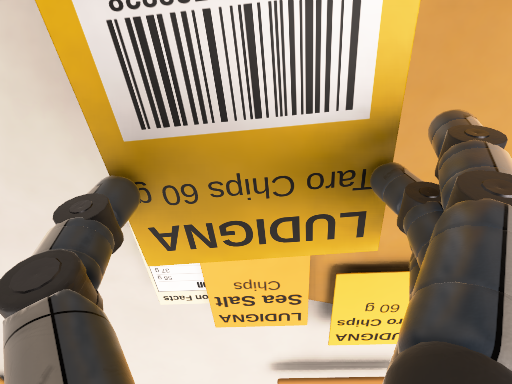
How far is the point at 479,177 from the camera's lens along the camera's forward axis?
0.240ft

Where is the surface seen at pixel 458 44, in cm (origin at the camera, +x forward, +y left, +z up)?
(21.5, -14.5, 10.5)

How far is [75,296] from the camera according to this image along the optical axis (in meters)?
0.079

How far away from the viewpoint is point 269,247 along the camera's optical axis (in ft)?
0.537

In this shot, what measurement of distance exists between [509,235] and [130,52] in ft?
0.403

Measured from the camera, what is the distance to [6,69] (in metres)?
0.254

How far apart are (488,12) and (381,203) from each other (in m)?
0.169

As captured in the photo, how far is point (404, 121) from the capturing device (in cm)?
24.7

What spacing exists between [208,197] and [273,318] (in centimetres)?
28.0

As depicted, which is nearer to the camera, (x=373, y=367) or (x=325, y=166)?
(x=325, y=166)

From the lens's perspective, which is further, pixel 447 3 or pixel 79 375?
pixel 447 3

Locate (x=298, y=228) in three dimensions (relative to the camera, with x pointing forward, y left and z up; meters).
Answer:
(0.156, -0.022, -0.019)

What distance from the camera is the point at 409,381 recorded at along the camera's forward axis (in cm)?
3.9

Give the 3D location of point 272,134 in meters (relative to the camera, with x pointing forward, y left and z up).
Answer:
(0.127, -0.007, 0.024)

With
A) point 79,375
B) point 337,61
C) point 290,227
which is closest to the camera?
point 79,375

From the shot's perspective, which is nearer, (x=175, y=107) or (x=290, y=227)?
(x=175, y=107)

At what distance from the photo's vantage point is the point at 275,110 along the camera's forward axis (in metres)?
0.122

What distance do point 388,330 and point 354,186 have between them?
0.327 metres

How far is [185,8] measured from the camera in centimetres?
10.2

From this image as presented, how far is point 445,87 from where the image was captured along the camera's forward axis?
231 mm

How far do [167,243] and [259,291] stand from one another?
21.0 centimetres

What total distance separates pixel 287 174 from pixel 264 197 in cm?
1.7

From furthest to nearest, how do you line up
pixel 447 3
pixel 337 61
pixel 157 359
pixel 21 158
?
pixel 157 359
pixel 21 158
pixel 447 3
pixel 337 61
